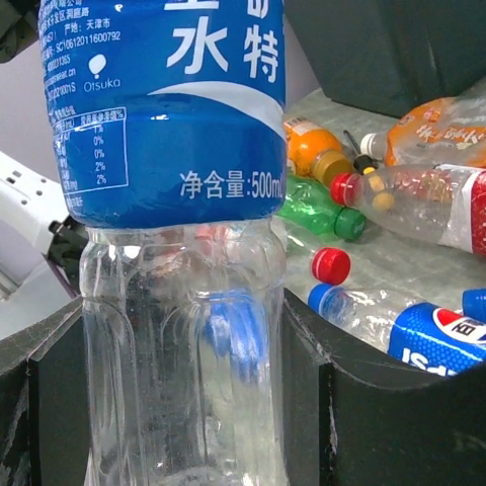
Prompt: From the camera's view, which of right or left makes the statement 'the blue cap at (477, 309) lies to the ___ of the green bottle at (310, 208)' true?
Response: right

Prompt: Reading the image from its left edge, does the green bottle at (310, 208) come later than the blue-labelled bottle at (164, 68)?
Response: yes

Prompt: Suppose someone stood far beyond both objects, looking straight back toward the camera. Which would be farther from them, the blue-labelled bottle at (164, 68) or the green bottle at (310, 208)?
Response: the blue-labelled bottle

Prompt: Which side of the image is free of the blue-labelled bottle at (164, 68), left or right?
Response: right

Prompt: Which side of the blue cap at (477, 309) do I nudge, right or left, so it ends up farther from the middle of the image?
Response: left

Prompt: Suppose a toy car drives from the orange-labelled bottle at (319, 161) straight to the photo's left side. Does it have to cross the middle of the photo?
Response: yes

